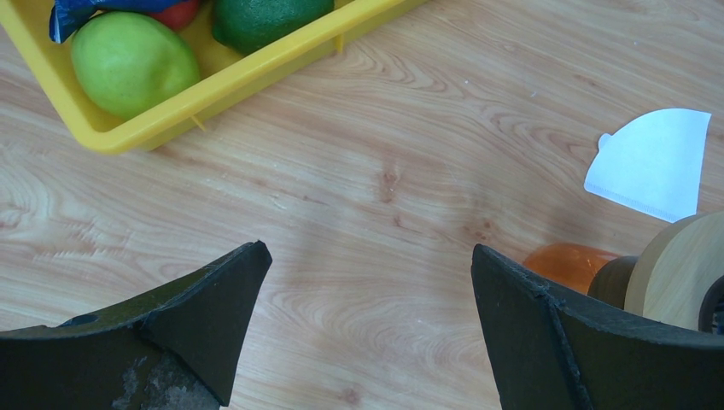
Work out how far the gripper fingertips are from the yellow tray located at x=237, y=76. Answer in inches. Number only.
6.2
